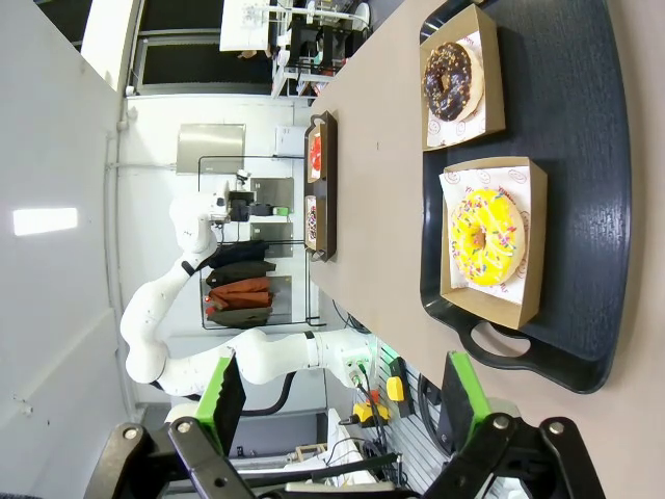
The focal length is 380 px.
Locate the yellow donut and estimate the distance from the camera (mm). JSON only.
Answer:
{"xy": [487, 235], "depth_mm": 329}

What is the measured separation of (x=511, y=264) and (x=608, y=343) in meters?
0.11

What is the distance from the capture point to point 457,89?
35.6 centimetres

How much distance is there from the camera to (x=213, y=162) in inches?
172.25

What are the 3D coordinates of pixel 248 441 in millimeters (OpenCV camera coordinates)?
(-1209, 2604, 4873)

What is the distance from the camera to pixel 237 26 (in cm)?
297.8

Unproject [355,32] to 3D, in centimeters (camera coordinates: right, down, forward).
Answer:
(21.5, -217.7, 318.9)

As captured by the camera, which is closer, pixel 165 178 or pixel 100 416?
pixel 100 416

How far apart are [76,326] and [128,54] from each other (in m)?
3.41

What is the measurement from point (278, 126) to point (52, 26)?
3.04 m

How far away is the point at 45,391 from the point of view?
2053 millimetres

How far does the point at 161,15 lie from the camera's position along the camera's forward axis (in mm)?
4104

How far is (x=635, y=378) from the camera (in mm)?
203

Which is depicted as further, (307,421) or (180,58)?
(307,421)

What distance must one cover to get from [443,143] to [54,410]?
10.175 feet

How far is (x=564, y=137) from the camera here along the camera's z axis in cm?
26.4

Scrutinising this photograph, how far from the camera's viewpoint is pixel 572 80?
245 mm

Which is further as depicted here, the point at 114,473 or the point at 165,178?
the point at 165,178
